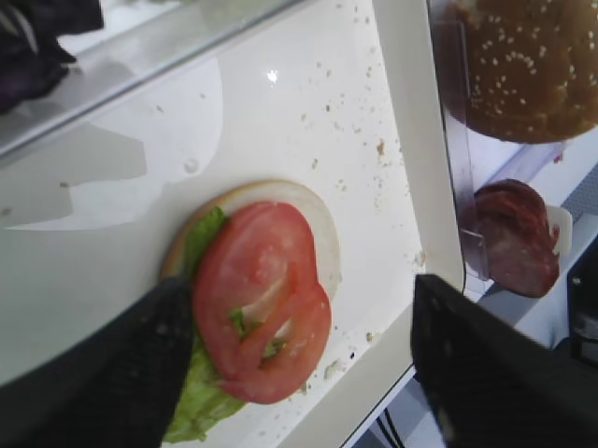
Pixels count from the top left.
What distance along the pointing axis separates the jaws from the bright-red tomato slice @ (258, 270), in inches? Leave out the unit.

2.0

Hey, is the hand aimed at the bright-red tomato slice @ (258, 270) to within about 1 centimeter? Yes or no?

No

